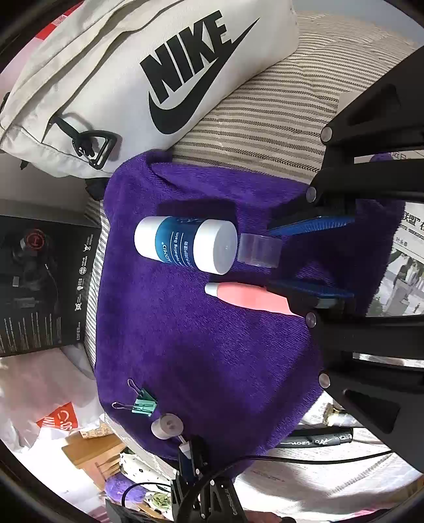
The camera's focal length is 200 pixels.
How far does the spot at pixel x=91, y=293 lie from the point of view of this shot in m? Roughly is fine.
0.26m.
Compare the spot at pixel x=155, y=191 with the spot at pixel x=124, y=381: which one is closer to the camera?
The spot at pixel x=155, y=191.
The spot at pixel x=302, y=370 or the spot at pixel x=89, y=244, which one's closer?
The spot at pixel x=302, y=370.
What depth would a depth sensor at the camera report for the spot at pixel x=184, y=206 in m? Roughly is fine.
0.17m.
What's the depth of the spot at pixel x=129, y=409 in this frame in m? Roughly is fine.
0.19m.
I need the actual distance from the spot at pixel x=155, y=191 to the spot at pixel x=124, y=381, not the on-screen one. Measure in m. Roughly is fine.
0.24m.
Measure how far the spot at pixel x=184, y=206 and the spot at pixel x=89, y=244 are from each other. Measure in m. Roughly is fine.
0.17m.
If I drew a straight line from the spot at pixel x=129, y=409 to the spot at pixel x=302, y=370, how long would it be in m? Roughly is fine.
0.23m.
